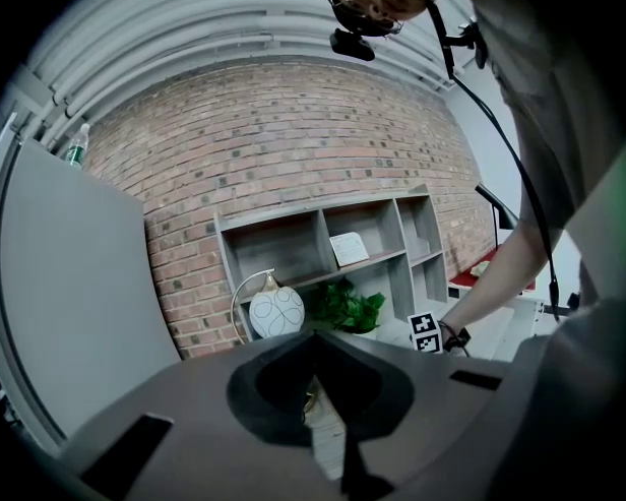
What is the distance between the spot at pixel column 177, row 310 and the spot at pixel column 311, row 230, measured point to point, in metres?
about 0.647 metres

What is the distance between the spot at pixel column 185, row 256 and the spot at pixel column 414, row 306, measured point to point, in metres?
about 0.944 metres

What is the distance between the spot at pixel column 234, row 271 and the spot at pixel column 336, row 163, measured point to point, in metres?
about 0.627 metres

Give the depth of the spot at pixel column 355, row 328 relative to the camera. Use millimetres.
about 502 millimetres

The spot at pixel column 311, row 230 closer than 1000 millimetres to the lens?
yep

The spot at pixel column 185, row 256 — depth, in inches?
about 19.5 inches

